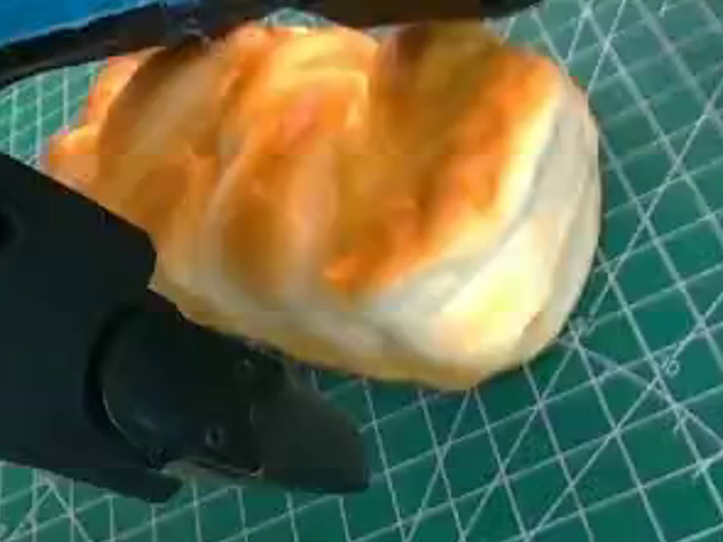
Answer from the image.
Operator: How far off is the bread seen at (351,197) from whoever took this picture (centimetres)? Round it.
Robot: 14 centimetres
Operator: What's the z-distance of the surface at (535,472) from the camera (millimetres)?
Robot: 158 millimetres
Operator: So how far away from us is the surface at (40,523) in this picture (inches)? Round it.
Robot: 8 inches
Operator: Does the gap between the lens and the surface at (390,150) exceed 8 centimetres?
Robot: yes
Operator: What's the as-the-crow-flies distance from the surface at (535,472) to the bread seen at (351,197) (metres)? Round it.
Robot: 0.05 metres
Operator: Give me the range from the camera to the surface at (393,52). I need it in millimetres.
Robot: 150 millimetres
